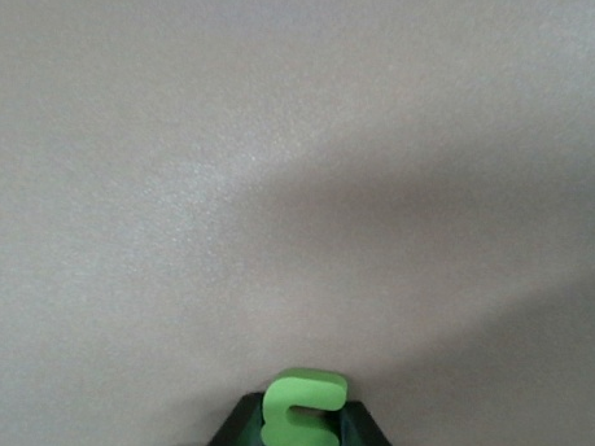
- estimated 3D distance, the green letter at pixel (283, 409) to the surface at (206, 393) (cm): 3
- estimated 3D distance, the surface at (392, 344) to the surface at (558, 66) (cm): 9
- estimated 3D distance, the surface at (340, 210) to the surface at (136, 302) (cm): 7
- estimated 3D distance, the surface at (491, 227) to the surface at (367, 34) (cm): 7
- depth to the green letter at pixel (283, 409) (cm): 14
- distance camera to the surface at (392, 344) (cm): 15
